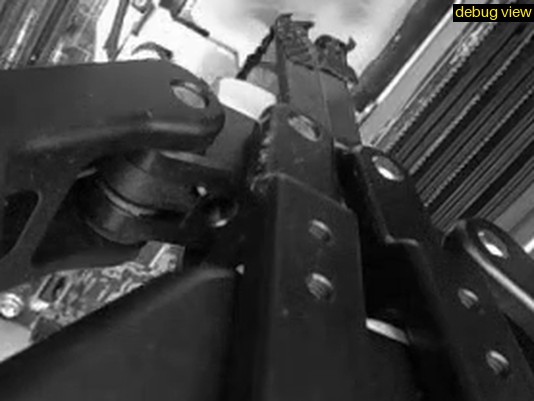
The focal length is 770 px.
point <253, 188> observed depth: 103 mm
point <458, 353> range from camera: 85 mm
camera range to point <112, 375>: 69 mm
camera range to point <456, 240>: 119 mm
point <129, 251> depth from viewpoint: 109 mm
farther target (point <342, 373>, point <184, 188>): Point <184, 188>
